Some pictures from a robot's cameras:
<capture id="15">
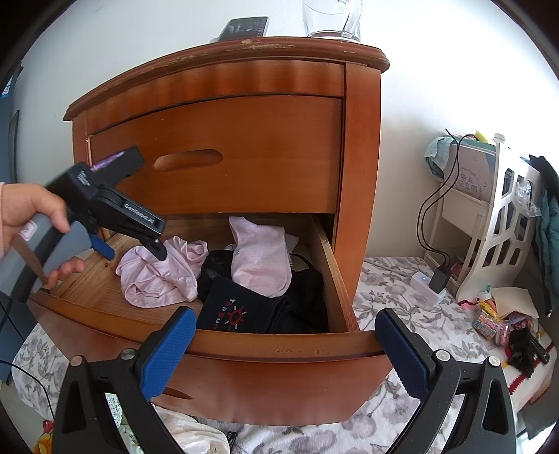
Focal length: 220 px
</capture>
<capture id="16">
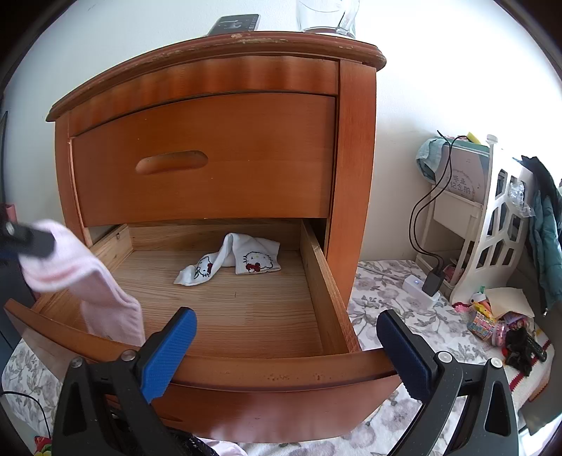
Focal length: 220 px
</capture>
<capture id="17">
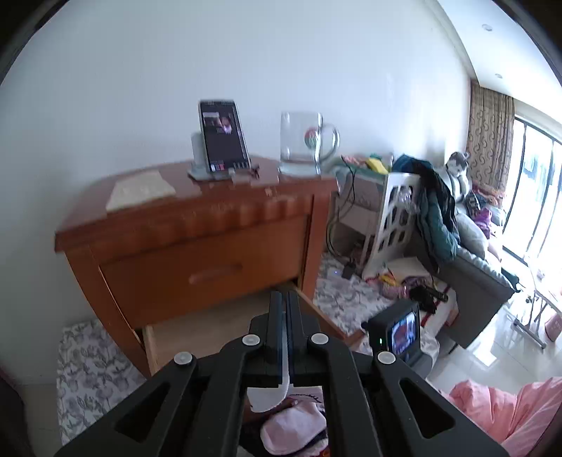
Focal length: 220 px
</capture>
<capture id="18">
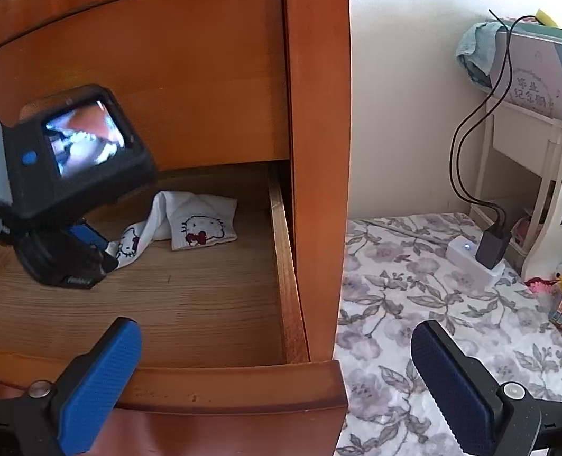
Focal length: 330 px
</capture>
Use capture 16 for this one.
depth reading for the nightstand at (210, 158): 21.5 cm
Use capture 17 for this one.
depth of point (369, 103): 85.8 cm
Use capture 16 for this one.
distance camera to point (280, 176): 23.0 cm
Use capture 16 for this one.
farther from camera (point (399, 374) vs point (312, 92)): point (312, 92)
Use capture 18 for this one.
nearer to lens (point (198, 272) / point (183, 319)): point (183, 319)
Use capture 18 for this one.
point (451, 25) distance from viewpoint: 49.4 cm
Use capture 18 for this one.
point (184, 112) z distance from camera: 22.8 cm
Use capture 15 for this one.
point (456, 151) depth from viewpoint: 41.6 cm
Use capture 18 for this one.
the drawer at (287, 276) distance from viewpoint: 19.5 cm
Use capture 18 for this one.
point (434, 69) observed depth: 54.3 cm
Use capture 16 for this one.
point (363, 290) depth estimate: 54.4 cm
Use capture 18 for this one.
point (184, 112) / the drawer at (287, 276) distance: 14.4 cm
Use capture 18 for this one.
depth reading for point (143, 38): 19.4 cm
